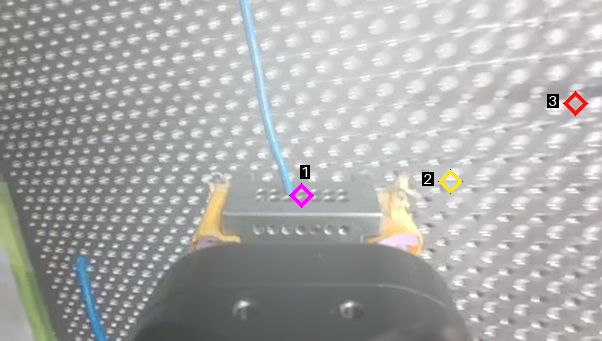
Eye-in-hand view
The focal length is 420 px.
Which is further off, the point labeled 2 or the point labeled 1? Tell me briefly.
The point labeled 2.
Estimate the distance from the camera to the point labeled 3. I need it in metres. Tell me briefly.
Looks like 0.249 m.
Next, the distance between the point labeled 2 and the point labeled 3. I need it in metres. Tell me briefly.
They're about 0.085 m apart.
